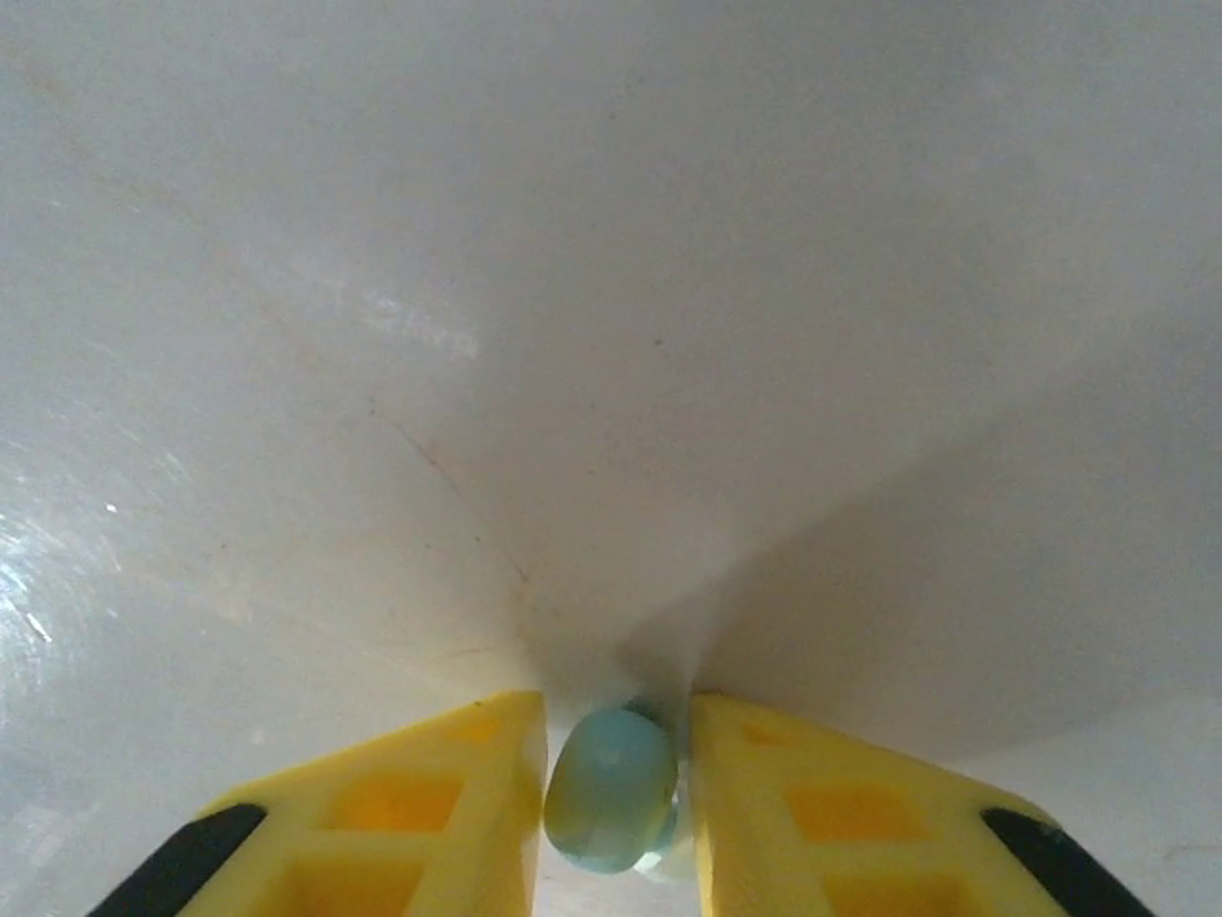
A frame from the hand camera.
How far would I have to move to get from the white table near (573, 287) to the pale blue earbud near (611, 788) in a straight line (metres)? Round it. Somewhere around 0.05 metres.
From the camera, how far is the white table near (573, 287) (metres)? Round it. That's 0.06 metres.
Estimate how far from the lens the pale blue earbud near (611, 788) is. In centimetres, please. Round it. Roughly 8 centimetres from the viewpoint.
